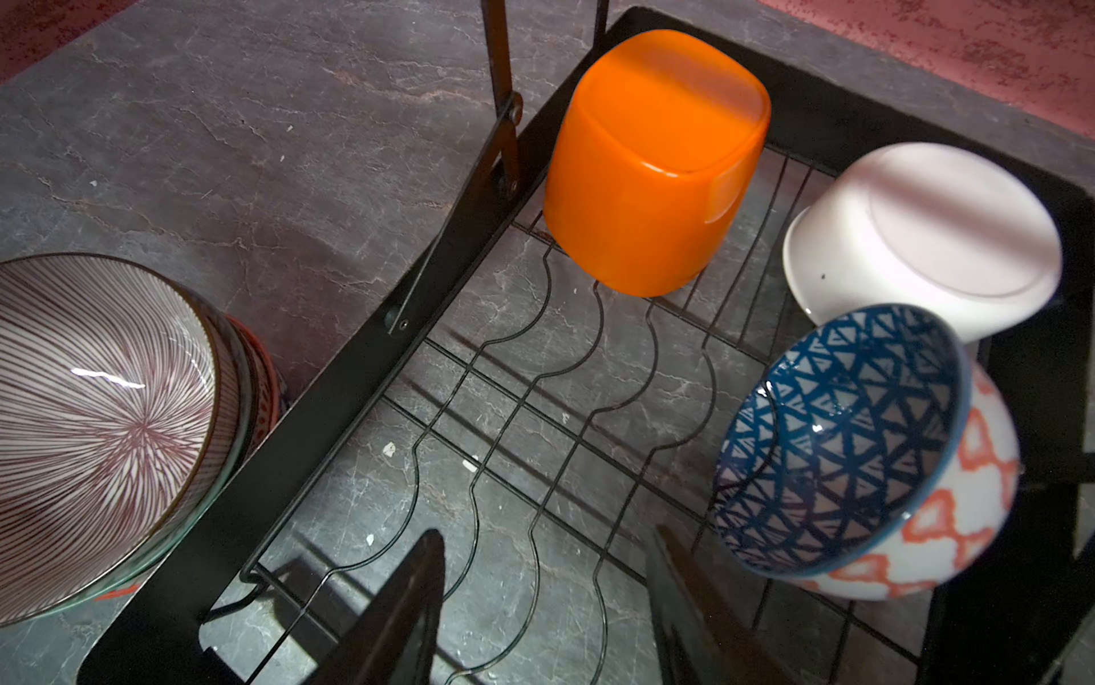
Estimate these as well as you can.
> Before the grasp: does the plain orange rounded-square bowl at [663, 132] fit within a 1.9 in grip aperture? (yes/no)
No
> How much distance lies between the plain orange rounded-square bowl at [663, 132] and the blue-patterned bowl at [823, 486], point to point, in inches? Round it. Reply in plain English.
7 in or so.
